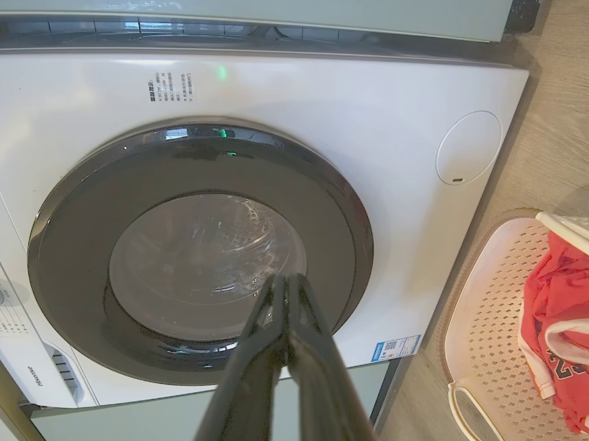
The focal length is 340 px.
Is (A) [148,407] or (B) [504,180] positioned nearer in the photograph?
(B) [504,180]

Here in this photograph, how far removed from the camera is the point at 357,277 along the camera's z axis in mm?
550

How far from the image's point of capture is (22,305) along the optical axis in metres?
0.48

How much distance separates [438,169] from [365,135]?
142 mm

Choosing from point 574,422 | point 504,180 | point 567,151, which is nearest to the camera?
point 574,422

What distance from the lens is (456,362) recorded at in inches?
19.94

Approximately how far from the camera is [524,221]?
15.61 inches

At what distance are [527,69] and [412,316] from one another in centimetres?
47.7

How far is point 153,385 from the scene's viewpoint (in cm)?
62.7

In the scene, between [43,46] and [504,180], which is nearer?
[43,46]

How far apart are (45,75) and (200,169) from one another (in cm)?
19.2

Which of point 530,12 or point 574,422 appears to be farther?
point 530,12

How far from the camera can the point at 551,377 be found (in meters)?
0.43

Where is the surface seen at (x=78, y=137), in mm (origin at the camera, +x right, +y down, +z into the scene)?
(-254, -98, 388)

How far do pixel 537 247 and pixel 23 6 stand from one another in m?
0.65

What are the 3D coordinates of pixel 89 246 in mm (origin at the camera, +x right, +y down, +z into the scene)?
(-271, 35, 435)

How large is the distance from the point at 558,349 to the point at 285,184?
0.37 m

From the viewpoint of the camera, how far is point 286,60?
0.40 metres

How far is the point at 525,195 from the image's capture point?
53.2 centimetres

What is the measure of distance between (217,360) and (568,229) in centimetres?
54.5

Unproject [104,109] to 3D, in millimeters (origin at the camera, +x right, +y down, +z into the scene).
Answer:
(-218, -127, 381)

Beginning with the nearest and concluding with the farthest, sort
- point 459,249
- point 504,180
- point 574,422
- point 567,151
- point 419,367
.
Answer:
point 574,422 → point 567,151 → point 504,180 → point 459,249 → point 419,367

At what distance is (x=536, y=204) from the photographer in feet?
1.69
